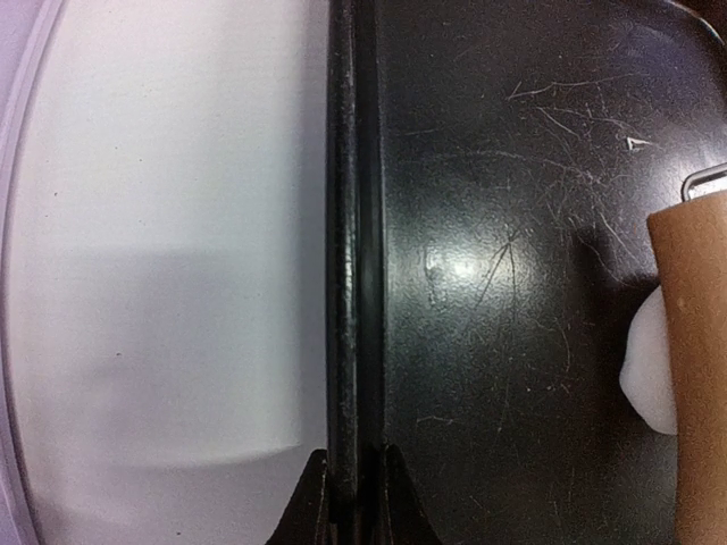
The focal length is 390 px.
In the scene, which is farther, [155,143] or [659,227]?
[155,143]

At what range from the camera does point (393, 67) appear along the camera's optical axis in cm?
10.6

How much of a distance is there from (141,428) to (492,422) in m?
0.100

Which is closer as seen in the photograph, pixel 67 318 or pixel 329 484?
pixel 329 484

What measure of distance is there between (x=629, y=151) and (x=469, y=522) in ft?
0.440

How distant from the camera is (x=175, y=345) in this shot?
0.316 ft

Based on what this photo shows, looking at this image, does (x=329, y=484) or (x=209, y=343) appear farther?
(x=209, y=343)

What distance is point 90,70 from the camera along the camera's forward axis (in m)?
0.102

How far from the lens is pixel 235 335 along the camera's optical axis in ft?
0.320

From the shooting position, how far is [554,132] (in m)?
0.106

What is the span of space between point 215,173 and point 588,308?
0.117 meters

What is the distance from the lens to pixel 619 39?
0.374 ft

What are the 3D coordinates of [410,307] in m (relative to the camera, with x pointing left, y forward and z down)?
(-0.015, 0.100, 0.011)

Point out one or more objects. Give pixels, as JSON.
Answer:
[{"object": "wooden rolling pin", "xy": [691, 341]}]

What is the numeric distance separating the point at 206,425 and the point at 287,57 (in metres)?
0.110

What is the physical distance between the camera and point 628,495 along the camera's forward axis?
9.8cm

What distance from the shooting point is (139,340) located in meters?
0.096

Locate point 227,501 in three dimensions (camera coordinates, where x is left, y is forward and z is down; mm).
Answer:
(36, 93, 68)
